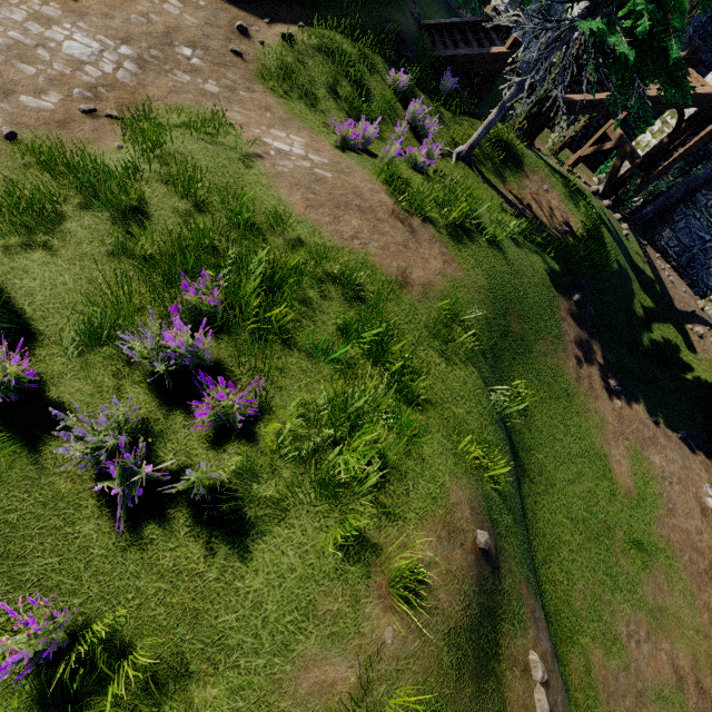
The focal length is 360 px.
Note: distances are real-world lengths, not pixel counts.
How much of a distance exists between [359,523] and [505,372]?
5.04 meters

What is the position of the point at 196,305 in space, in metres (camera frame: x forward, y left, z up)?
(3.90, 1.75, 0.56)

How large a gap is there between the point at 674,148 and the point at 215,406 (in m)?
23.4

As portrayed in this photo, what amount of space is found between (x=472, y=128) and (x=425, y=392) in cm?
1025

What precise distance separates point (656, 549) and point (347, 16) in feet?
48.9

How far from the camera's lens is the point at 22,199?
4367mm

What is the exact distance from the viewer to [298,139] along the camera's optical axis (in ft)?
24.5

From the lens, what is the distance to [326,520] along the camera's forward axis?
327cm

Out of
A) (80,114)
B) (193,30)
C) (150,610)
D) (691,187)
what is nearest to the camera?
(150,610)

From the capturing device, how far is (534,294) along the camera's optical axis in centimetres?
842

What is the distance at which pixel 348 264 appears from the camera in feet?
16.7

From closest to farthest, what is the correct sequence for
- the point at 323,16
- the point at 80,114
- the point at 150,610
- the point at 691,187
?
the point at 150,610 < the point at 80,114 < the point at 323,16 < the point at 691,187

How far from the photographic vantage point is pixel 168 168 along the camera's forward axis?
5355mm

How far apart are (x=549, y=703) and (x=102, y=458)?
498cm

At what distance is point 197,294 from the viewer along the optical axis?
13.6ft

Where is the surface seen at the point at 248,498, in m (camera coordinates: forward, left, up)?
(2.98, 0.90, -1.20)

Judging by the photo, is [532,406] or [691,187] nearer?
[532,406]

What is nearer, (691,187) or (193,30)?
(193,30)

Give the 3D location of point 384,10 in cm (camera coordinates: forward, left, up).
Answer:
(1084, -86, 1051)

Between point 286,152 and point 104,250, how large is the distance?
12.9 ft

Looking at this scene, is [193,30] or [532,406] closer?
[532,406]

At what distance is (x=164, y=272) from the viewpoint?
4.14 m

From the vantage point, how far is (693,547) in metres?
7.45
